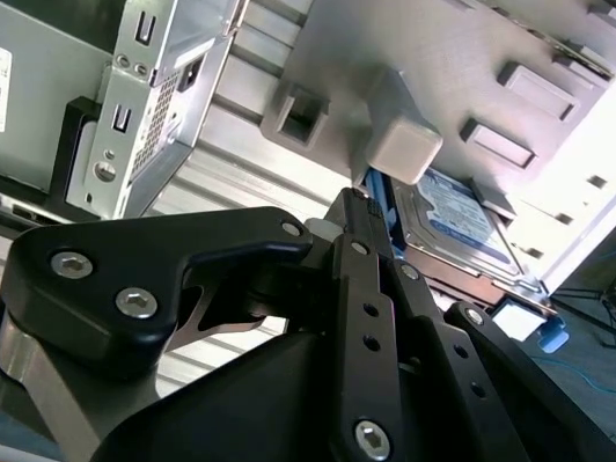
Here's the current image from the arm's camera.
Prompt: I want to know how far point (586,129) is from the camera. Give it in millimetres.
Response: ~351 millimetres

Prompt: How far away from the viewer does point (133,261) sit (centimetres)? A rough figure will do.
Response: ~8 centimetres

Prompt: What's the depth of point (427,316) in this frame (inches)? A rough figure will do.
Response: ~4 inches

